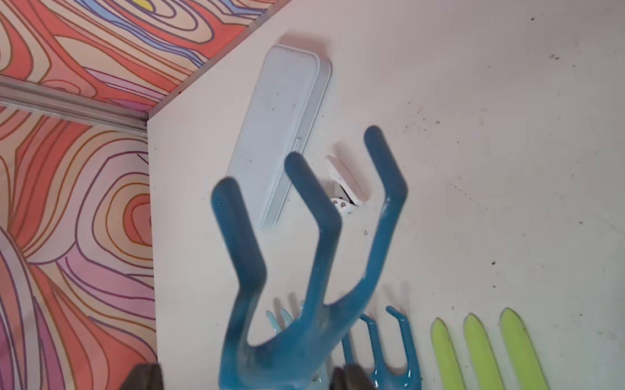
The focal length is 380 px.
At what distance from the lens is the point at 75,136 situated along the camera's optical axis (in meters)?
0.658

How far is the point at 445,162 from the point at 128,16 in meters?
0.451

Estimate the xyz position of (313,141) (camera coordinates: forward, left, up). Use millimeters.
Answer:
(451, 2, 59)

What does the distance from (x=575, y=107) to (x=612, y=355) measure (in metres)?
0.158

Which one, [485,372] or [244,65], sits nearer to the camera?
[485,372]

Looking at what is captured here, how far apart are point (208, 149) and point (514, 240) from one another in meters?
0.418

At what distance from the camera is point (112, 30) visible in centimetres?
51.0

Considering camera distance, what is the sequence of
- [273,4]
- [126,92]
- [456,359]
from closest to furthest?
[456,359] < [273,4] < [126,92]

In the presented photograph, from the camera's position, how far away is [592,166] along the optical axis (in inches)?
11.82

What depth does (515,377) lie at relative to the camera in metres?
0.316

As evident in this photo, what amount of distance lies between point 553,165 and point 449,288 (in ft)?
0.392

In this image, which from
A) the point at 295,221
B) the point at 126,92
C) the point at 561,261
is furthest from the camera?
the point at 126,92

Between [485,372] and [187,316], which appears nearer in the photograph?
[485,372]

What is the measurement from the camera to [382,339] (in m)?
0.378

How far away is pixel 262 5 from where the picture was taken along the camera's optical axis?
0.517 meters

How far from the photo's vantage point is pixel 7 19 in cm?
45.8

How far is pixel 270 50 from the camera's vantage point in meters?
0.463

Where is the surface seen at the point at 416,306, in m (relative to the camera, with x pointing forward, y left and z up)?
(0.363, -0.088, -0.091)

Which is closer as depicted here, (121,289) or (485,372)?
(485,372)

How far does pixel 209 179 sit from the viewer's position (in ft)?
1.867

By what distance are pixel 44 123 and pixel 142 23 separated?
0.934 ft

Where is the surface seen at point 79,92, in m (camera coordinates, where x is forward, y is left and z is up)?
(0.622, 0.419, 0.172)

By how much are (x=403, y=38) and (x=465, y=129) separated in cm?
11.2
